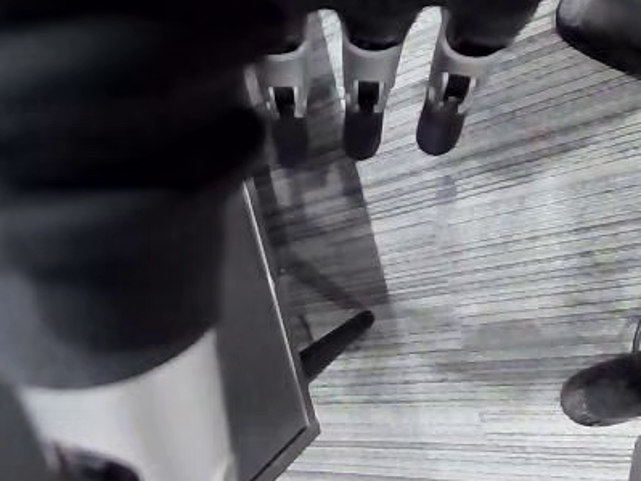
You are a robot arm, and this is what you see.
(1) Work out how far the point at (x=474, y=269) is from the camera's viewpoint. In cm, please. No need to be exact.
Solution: 62 cm
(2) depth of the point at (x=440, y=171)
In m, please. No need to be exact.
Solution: 0.61 m
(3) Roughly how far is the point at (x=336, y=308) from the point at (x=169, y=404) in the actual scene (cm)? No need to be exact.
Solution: 69 cm
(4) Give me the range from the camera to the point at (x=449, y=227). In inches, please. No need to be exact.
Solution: 25 in
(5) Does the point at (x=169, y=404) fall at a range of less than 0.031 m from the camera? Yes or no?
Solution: no
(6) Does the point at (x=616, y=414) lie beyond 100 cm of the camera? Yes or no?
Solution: no
